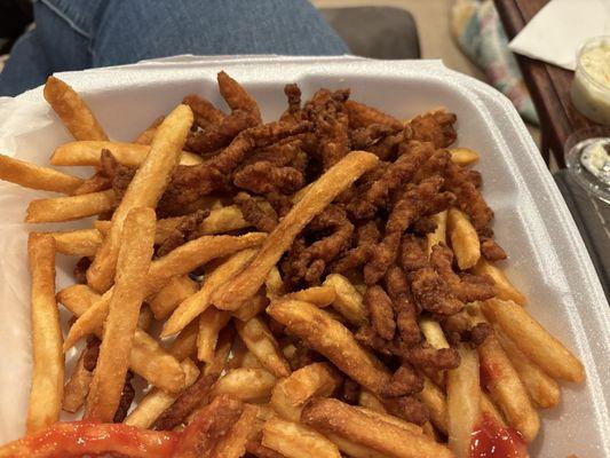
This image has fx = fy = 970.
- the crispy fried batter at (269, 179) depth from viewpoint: 0.439 metres
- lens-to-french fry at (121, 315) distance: 0.390 metres
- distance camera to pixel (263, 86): 0.521 metres
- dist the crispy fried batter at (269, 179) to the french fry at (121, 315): 0.095 metres
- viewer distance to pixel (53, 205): 0.444 metres
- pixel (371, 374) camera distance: 0.406 metres
